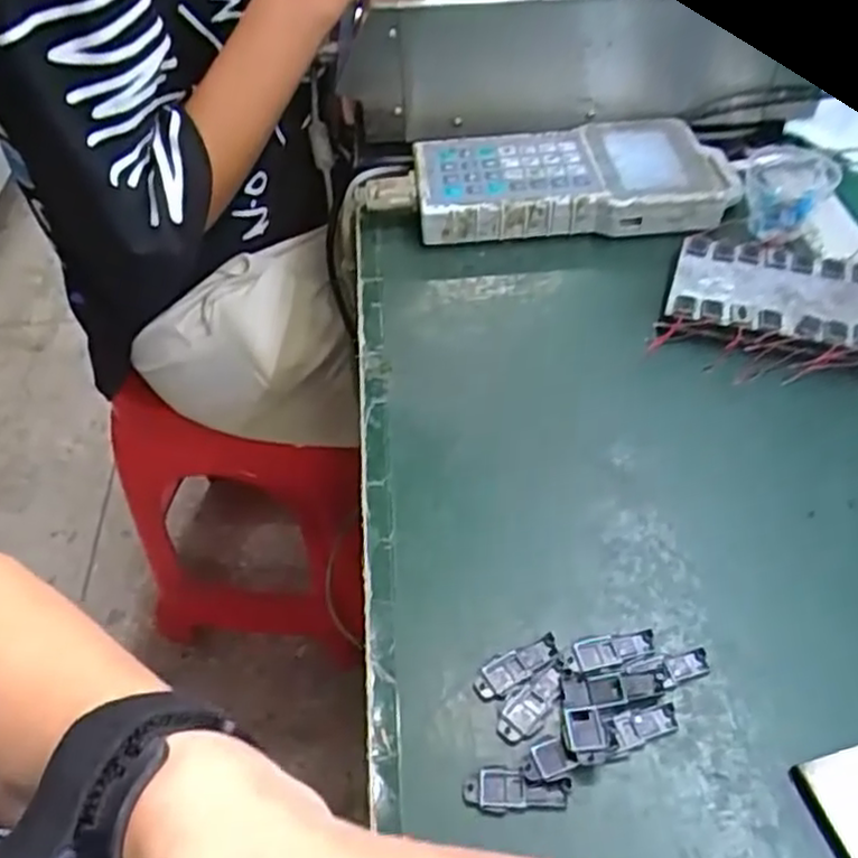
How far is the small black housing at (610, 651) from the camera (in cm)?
33.6
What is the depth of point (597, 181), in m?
0.541
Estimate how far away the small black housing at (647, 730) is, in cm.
31.3
